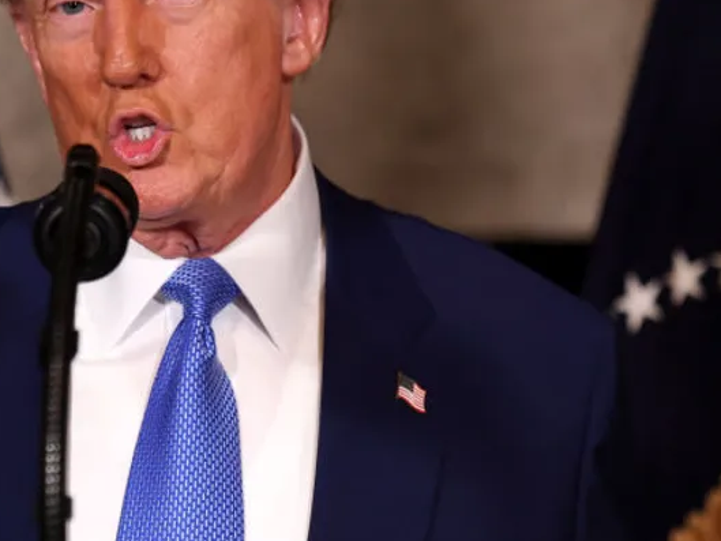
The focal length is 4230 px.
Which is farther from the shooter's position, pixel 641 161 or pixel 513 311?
pixel 641 161

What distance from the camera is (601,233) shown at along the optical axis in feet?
20.7

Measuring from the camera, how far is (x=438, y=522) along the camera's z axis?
12.1 feet

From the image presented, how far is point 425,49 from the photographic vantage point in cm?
808

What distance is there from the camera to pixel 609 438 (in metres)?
3.97

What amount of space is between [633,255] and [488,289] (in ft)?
7.23

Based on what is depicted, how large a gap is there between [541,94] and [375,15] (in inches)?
13.9

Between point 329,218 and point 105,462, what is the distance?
55 cm

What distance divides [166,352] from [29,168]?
4.51m

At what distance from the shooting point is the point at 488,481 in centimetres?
377

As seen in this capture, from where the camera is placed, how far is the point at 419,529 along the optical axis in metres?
3.68

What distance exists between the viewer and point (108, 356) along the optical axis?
374 centimetres

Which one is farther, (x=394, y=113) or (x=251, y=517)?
(x=394, y=113)

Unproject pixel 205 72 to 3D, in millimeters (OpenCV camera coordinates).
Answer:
(-138, -176, 3763)

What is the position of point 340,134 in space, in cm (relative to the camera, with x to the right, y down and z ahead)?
(-4, -26, 812)

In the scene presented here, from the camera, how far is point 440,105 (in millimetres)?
8118

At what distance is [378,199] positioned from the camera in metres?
8.12

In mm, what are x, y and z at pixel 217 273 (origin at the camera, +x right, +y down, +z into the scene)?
(-127, 2, 3759)

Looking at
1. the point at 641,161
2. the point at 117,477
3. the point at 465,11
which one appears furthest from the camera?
the point at 465,11

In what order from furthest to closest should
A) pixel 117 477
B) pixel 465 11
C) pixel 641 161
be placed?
pixel 465 11 → pixel 641 161 → pixel 117 477

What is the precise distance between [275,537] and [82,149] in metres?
0.84

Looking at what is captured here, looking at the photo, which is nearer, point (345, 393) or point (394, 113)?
point (345, 393)

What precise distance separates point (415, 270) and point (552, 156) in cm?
399
